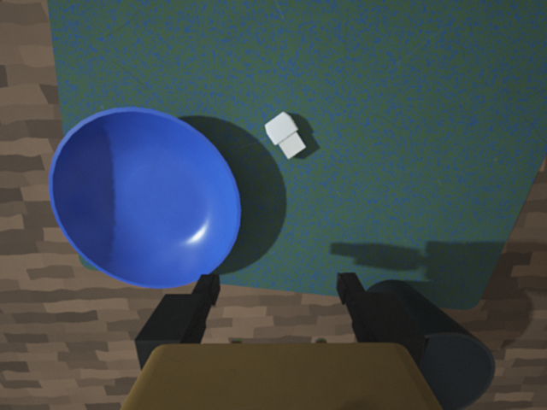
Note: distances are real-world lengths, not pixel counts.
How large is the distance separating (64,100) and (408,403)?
30.0 centimetres

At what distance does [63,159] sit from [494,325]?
468 millimetres

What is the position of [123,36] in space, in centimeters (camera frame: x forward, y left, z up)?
(20.0, 12.0, 13.5)

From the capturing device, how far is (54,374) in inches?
12.35

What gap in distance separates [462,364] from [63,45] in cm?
42.9

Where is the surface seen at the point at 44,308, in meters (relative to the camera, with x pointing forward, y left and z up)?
(0.283, 0.259, -0.118)

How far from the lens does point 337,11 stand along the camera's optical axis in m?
0.20

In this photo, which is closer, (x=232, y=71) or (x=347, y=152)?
(x=232, y=71)

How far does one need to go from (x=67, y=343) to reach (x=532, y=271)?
21.03 inches

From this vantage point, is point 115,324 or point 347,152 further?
point 115,324

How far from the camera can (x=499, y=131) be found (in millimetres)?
222

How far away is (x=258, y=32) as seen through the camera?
199 millimetres

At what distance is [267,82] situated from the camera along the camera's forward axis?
210 mm

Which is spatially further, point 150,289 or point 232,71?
point 150,289

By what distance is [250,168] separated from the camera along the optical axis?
0.23 m

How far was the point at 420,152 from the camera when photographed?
228mm

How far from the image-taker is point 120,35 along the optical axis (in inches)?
7.86

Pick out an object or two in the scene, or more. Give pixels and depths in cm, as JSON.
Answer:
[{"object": "cup", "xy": [445, 356], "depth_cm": 23.3}, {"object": "plug", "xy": [285, 134], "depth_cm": 21.0}, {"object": "bowl", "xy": [144, 197], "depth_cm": 23.7}]
